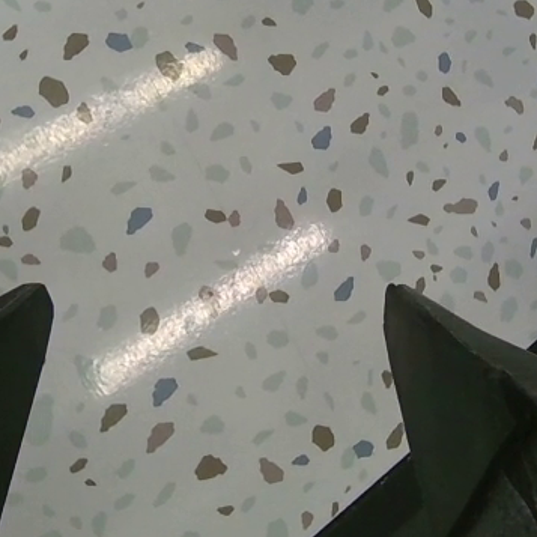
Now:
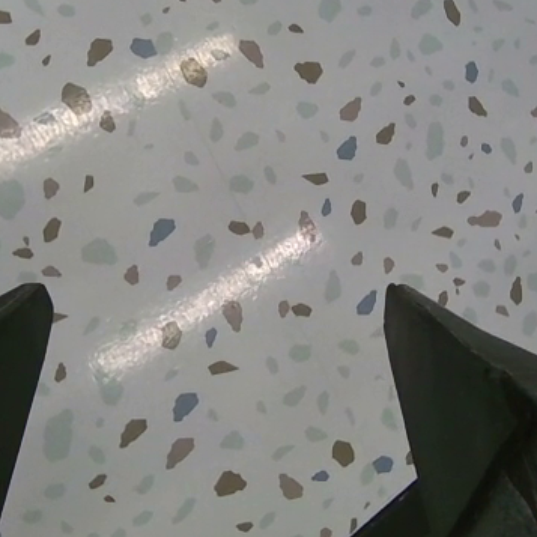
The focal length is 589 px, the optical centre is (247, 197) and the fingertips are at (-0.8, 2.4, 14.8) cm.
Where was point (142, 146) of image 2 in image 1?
[118, 137]
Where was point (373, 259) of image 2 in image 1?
[350, 246]
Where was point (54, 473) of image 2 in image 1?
[35, 456]
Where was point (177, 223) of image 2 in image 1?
[155, 211]
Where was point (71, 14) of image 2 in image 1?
[47, 10]
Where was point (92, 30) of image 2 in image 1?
[68, 25]
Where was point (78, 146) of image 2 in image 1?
[56, 137]
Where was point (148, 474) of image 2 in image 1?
[128, 458]
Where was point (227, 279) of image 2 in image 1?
[205, 266]
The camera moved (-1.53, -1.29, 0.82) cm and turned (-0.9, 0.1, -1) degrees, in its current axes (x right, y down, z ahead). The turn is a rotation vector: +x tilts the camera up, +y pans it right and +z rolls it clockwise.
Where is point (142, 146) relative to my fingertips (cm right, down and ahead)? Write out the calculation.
Same point in image 1: (118, 137)
Lens distortion: small
Corrected for the turn = (118, 137) rotated by (0.9, -0.1, 1) degrees = (118, 125)
Disparity in x = 118 - 142 = -24 px
Pixels from centre = 118 - 247 = -129 px
Depth = (focal length · move right - pixels from centre · move ahead) / disparity = (589 · (-1.53) - (-129) · 0.82) / (-24) = (-901.17 - (-105.78)) / (-24) = -795.39 / (-24) = 33.1 cm
Right of the camera = (x - centre x) · depth / focal length = (142 - 247) · 33.1 / 589 = -5.9 cm
Down from the camera = (y - centre y) · depth / focal length = (146 - 197) · 33.1 / 589 = -2.9 cm
Offset = (right, down, depth) - fingertips = (-5.9, -2.9, 33.1) - (-0.8, 2.4, 14.8) = (-5.1, -5.3, 18.3) cm
Between the fingers? no
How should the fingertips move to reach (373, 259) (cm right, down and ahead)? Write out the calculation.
Same point in image 1: (350, 246)
Lens distortion: small
Corrected for the turn = (350, 246) rotated by (0.9, -0.1, 1) degrees = (348, 238)
Disparity in x = 348 - 373 = -25 px
Pixels from centre = 348 - 247 = 101 px
Depth = (focal length · move right - pixels from centre · move ahead) / disparity = (589 · (-1.53) - 101 · 0.82) / (-25) = (-901.17 - 82.82) / (-25) = -983.99 / (-25) = 39.4 cm
Right of the camera = (x - centre x) · depth / focal length = (373 - 247) · 39.4 / 589 = 8.4 cm
Down from the camera = (y - centre y) · depth / focal length = (259 - 197) · 39.4 / 589 = 4.1 cm
Offset = (right, down, depth) - fingertips = (8.4, 4.1, 39.4) - (-0.8, 2.4, 14.8) = (9.2, 1.7, 24.6) cm
Between the fingers? no
